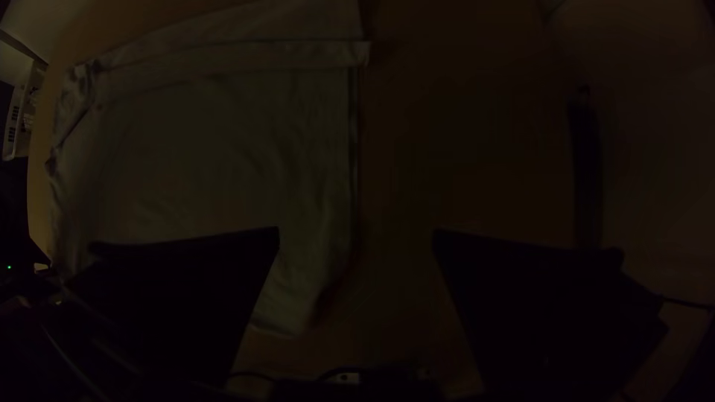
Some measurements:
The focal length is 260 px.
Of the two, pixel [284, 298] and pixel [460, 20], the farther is pixel [460, 20].
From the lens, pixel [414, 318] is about 23.3 cm away.
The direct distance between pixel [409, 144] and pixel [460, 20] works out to 18.3 cm.
